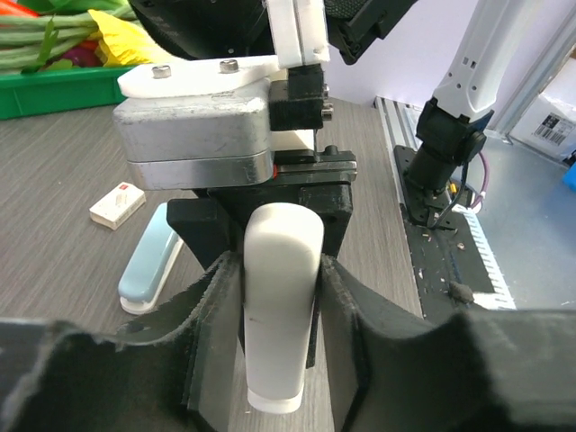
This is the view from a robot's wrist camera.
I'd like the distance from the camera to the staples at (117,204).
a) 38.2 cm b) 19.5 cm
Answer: a
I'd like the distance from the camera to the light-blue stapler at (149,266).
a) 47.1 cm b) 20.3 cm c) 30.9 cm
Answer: c
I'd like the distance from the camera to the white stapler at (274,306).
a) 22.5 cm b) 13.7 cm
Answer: b
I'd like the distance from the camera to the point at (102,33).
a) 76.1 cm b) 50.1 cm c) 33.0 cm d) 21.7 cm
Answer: b
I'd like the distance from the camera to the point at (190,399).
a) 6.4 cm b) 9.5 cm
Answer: a
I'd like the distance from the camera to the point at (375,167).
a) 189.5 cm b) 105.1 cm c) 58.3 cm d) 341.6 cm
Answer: c
